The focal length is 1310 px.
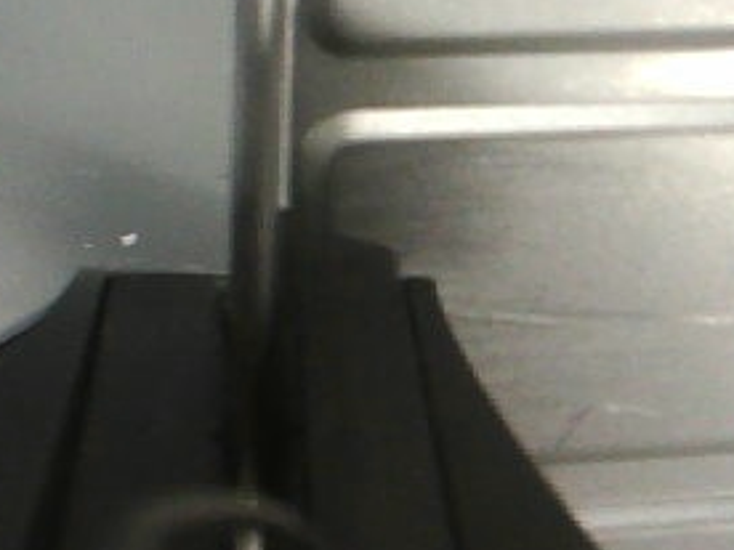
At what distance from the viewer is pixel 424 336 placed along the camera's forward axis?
10.0 centimetres

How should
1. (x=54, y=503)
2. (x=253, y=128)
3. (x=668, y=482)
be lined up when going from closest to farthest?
(x=54, y=503), (x=253, y=128), (x=668, y=482)

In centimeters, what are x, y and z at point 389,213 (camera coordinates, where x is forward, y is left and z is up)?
(13.0, -0.2, 0.6)

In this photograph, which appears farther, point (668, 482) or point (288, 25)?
point (668, 482)

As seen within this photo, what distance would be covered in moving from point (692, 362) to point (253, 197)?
5.6cm

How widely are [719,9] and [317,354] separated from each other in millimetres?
63

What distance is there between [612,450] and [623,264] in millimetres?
21

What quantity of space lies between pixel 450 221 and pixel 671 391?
32 millimetres

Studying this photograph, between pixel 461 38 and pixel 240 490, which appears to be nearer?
pixel 240 490

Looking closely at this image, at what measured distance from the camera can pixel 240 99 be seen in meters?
0.117

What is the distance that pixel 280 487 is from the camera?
0.333 feet

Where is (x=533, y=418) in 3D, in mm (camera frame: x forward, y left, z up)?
(144, -17, -15)

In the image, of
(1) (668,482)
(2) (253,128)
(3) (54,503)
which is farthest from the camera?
(1) (668,482)

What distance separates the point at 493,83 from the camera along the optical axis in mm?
128

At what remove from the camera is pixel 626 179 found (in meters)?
0.136

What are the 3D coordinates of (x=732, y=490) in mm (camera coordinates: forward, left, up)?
(153, -39, -23)

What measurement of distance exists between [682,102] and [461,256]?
0.089 ft

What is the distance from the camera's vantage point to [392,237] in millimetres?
131

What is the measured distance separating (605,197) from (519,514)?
62mm

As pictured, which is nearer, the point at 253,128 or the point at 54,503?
the point at 54,503

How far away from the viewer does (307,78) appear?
0.122 m

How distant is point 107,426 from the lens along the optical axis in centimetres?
9.0

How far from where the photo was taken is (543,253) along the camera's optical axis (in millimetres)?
137
